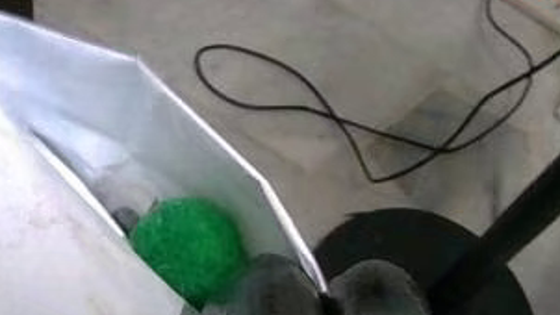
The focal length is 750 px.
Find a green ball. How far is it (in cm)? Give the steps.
Location: (188, 239)
Edges: (162, 276), (225, 213)
Apparent span = √((225 − 162)² + (276 − 213)²) = 89 px
Real span ≈ 1.4 cm
Distance from the camera = focal length × real span ÷ apparent span = 750 × 1.4 ÷ 89 = 11.8 cm
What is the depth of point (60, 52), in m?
0.116
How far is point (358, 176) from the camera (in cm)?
95.3
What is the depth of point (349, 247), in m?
0.883
